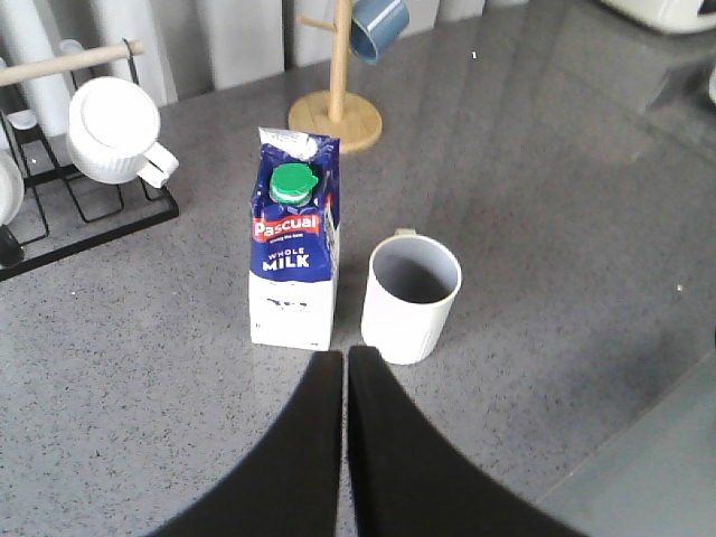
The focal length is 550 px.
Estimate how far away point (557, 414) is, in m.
0.492
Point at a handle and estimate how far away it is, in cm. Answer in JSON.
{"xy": [162, 162], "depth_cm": 53.3}
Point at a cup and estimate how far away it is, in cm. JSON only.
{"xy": [414, 273], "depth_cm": 53.0}
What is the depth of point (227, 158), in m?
0.715
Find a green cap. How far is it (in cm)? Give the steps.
Location: (294, 179)
Edges: (270, 183), (316, 183)
Span in pixels = 316 - 270 = 46 px
Physical span ≈ 3.3 cm
Depth = focal length × physical span / span in pixels = 550 × 3.3 / 46 = 39.5 cm
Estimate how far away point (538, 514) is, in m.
0.062
